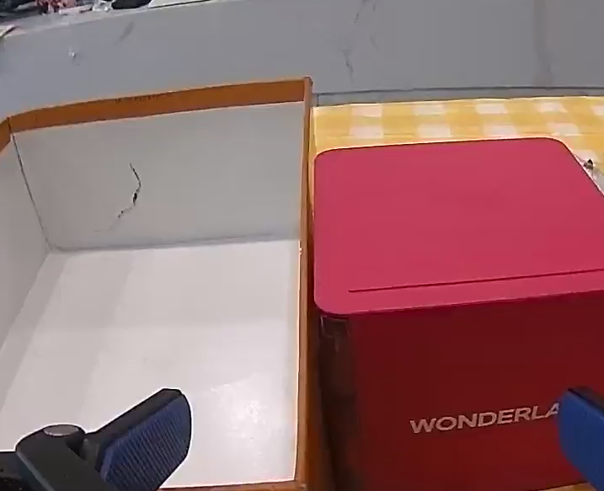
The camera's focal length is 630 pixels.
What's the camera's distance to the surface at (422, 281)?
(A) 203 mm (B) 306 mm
A
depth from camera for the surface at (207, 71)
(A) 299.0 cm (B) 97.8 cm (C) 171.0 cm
C
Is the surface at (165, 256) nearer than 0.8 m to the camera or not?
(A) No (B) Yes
B
